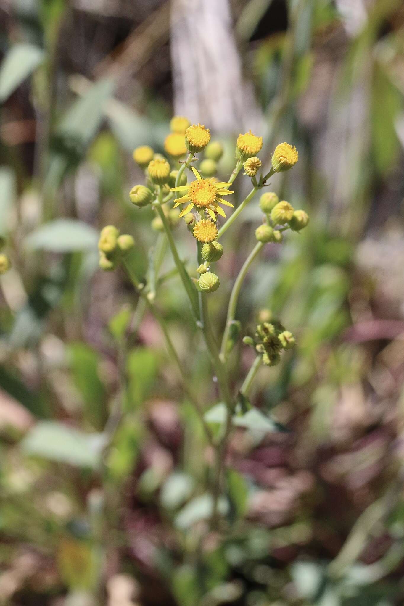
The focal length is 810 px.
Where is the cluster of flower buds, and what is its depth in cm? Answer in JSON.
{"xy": [270, 341], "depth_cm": 26.1}
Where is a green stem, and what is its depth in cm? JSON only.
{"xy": [236, 296], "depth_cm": 26.8}
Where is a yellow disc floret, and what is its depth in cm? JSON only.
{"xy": [203, 196], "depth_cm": 24.5}
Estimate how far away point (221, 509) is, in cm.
32.7
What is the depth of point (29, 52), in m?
0.370
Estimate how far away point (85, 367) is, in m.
0.395
